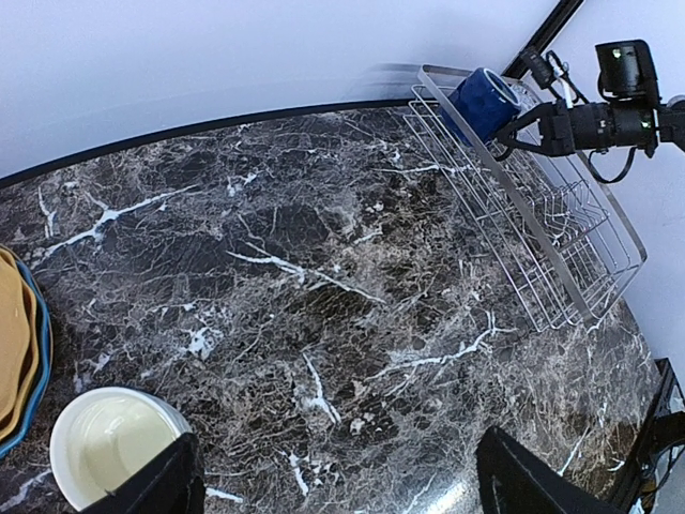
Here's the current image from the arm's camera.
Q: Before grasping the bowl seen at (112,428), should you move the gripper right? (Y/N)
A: N
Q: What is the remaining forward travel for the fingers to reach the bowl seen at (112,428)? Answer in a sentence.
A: The along-axis distance from the fingertips to the bowl seen at (112,428) works out to 3.8 inches.
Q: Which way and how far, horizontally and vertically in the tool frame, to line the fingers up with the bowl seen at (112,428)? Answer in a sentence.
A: The sideways and vertical offset from the gripper's axis to the bowl seen at (112,428) is 7.1 inches to the left and 5.3 inches down.
